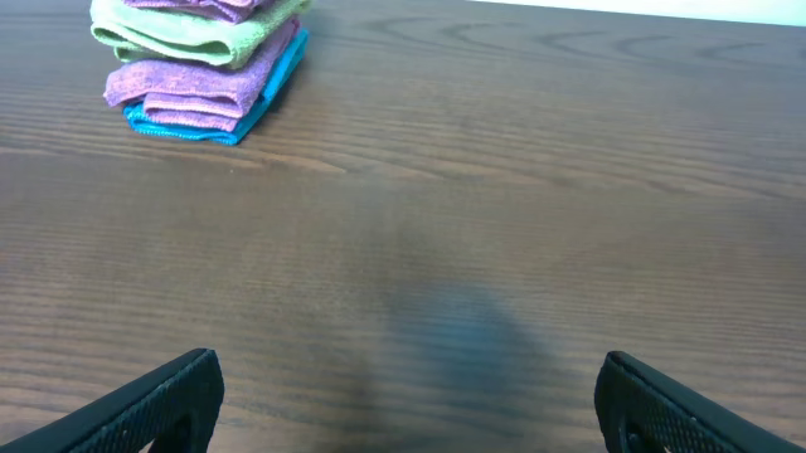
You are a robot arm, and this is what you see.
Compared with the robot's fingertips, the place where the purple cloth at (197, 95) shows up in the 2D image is higher.
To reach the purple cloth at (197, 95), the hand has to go left.
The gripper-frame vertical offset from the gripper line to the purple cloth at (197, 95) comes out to 28 mm up.
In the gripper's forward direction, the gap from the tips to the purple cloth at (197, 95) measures 241 mm.
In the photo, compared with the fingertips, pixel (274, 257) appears higher.
